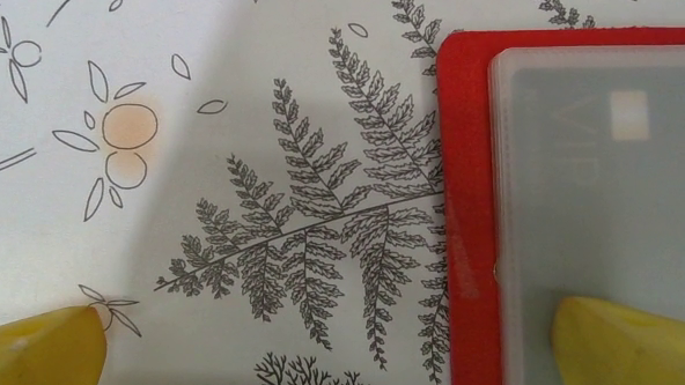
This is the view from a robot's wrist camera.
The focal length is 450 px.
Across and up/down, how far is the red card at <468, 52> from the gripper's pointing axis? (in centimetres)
Right by 3.3 centimetres / up by 4.9 centimetres.

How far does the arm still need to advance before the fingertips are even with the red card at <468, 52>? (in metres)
About 0.036 metres.

